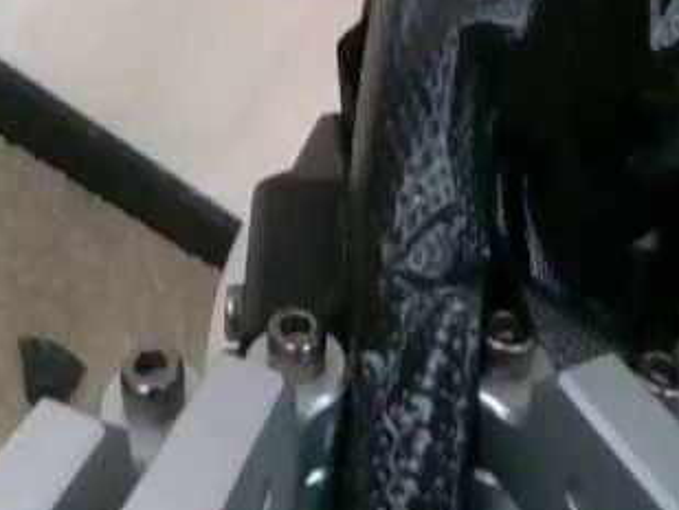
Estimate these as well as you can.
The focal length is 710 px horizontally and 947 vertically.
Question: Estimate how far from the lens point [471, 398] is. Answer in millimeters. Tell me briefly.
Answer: Roughly 91mm from the viewpoint.

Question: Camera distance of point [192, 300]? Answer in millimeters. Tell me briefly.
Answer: 613mm from the camera.

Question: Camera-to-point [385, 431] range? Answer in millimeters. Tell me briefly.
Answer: Depth: 89mm.

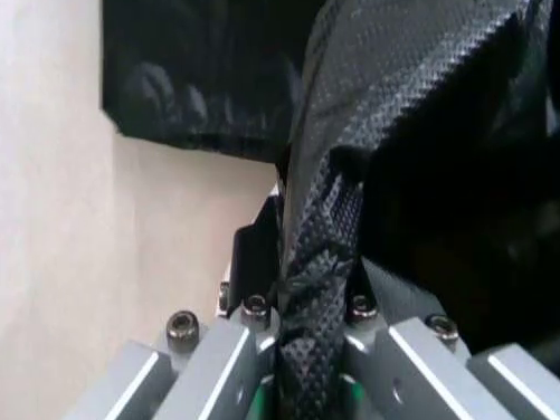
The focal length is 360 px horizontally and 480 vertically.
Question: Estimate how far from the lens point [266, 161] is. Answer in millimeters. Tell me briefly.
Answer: Roughly 311mm from the viewpoint.

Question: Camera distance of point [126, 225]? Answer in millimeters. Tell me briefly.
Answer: 349mm from the camera.

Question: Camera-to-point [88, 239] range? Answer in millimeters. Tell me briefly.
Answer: Depth: 344mm.

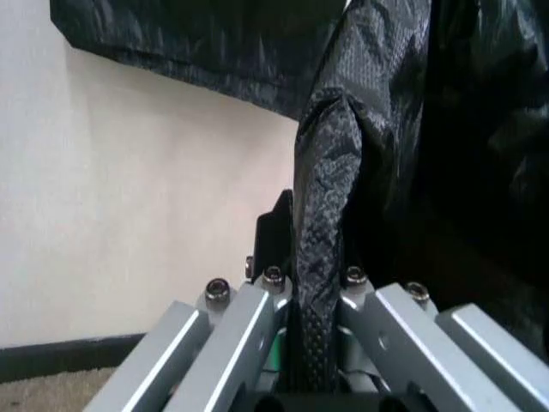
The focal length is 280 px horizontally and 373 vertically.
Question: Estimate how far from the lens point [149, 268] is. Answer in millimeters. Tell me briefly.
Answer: Roughly 455mm from the viewpoint.

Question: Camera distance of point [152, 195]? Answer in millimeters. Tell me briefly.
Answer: 409mm from the camera.

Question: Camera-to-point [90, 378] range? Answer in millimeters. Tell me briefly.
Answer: Depth: 471mm.

